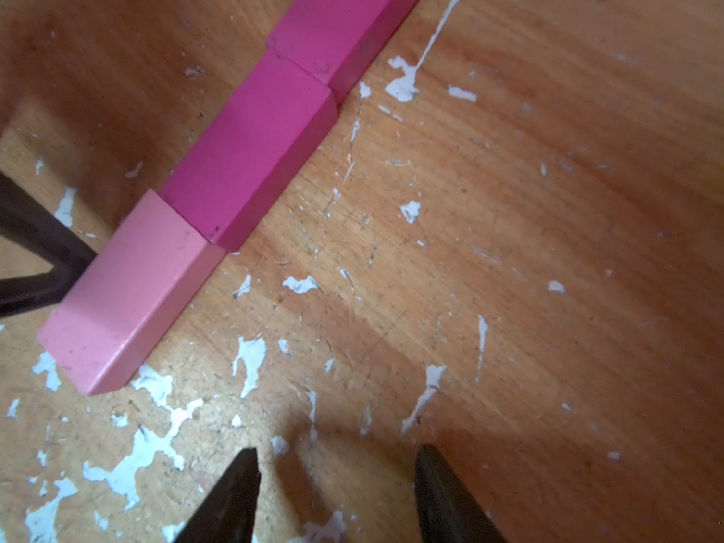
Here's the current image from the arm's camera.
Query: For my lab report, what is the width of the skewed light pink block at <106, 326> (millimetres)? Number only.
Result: 34
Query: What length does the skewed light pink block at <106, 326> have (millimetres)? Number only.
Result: 61
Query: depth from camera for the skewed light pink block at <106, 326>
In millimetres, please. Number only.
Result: 108
